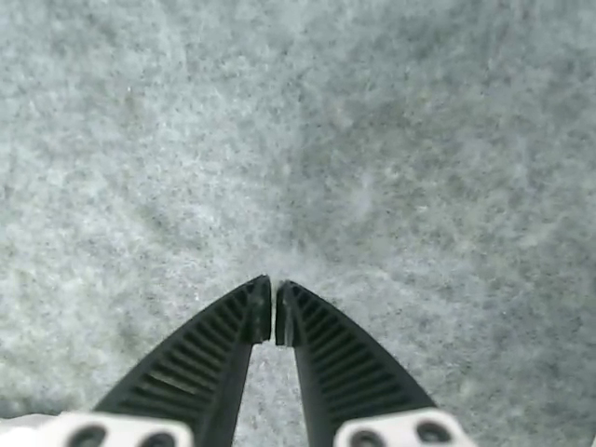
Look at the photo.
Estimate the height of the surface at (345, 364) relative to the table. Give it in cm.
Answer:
It's 5 cm up.
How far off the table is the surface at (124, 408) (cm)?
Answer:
It's 7 cm up.
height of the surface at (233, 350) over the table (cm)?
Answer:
Its height is 5 cm.
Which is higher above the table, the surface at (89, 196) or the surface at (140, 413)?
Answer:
It's the surface at (140, 413).
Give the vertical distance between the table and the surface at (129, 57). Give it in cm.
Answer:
It's 0 cm up.
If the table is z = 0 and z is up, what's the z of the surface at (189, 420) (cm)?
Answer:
Its height is 7 cm.
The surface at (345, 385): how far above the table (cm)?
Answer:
It's 6 cm up.
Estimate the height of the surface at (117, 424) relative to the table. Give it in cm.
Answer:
It's 7 cm up.
